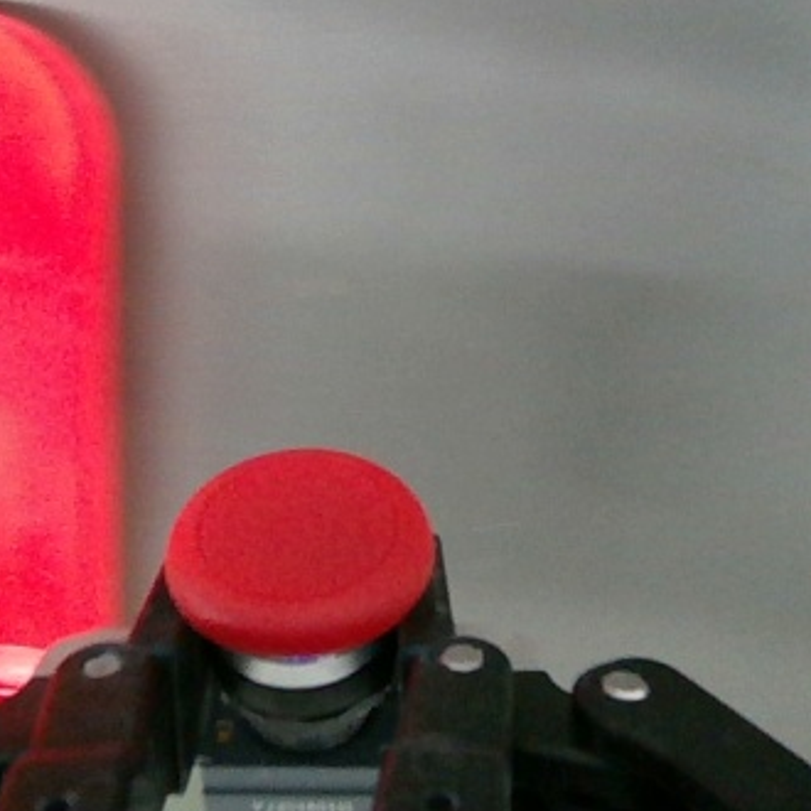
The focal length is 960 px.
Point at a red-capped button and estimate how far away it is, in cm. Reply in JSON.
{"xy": [303, 551], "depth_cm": 12.8}
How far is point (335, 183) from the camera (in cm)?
28.0
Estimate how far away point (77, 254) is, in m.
0.294
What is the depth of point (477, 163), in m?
0.274
